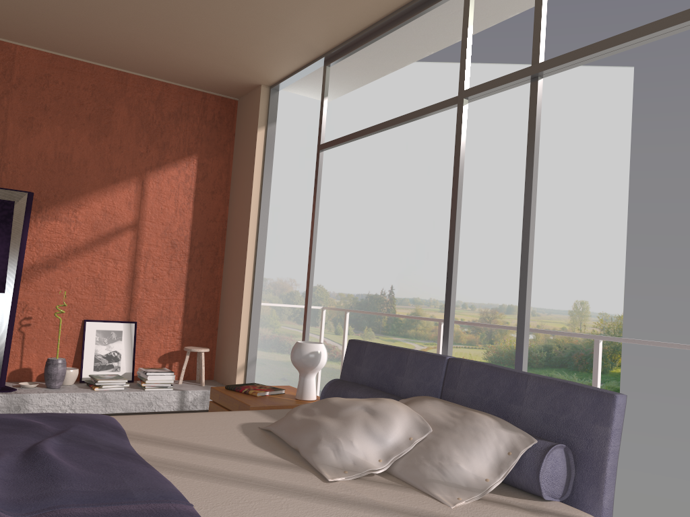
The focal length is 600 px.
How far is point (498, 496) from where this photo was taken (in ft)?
6.48

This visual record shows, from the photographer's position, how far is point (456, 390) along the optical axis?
2.61 metres

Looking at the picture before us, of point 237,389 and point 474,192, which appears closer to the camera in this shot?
point 237,389

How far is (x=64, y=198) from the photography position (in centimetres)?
530

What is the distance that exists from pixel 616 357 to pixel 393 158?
1078cm

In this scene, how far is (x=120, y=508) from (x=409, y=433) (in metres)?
1.05

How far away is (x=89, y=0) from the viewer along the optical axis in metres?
4.24

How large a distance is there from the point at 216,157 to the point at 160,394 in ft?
7.84

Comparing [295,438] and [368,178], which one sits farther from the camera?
[368,178]

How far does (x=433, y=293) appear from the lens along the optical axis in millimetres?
22079

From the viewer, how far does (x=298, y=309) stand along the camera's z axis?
22675mm

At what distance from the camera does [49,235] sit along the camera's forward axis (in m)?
5.23

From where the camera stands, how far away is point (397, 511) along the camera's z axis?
1777 millimetres

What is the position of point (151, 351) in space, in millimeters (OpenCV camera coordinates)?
(-1835, 887, 5680)

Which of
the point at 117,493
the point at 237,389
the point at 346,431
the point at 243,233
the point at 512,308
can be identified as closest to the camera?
the point at 117,493

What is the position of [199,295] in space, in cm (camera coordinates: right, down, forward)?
(-144, 37, 594)

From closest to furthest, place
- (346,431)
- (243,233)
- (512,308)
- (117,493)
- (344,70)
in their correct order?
(117,493)
(346,431)
(344,70)
(243,233)
(512,308)

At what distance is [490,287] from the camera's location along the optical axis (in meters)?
21.8

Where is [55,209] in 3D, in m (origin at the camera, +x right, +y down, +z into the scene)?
(-2.55, -0.43, 5.26)

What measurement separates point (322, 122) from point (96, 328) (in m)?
2.75

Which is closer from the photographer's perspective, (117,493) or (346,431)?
(117,493)

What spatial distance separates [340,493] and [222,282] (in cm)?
437

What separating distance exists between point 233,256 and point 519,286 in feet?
11.5
